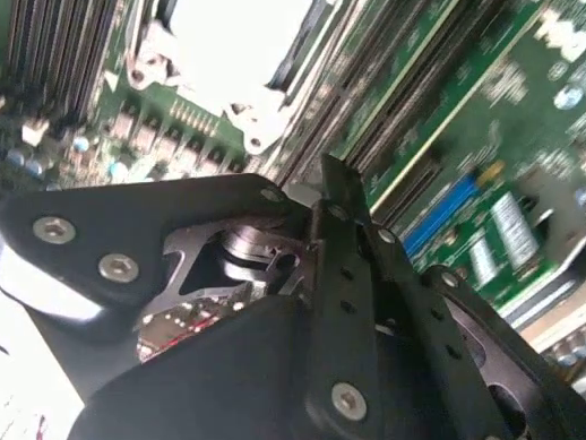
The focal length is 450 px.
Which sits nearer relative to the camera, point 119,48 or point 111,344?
point 111,344

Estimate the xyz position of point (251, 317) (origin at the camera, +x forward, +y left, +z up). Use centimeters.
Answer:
(8.2, 0.7, -1.8)

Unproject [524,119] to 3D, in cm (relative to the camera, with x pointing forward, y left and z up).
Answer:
(17.2, -9.1, 4.0)

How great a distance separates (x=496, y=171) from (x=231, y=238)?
0.12 meters

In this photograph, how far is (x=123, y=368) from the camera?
0.241ft

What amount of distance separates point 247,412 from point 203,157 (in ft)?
0.50

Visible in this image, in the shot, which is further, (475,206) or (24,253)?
(475,206)

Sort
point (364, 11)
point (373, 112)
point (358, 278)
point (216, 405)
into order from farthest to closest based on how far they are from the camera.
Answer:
point (373, 112), point (364, 11), point (358, 278), point (216, 405)

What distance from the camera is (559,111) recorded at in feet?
0.55

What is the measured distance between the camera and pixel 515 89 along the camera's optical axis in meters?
0.17

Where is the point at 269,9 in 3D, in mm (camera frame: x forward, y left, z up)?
(157, 8, 75)

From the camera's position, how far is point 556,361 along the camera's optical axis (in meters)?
0.24

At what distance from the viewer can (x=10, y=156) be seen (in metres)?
0.21

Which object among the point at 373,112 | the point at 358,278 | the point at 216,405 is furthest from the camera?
the point at 373,112

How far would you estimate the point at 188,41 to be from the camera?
168 mm

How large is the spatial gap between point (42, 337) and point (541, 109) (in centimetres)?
17.8

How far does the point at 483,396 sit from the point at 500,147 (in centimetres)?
12.9

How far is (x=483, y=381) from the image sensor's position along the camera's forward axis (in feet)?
0.27

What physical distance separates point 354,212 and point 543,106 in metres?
0.09

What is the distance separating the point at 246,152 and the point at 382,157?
0.06 metres

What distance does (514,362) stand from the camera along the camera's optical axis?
0.335 feet

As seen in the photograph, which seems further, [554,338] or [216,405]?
[554,338]

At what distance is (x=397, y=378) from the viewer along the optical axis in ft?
0.27
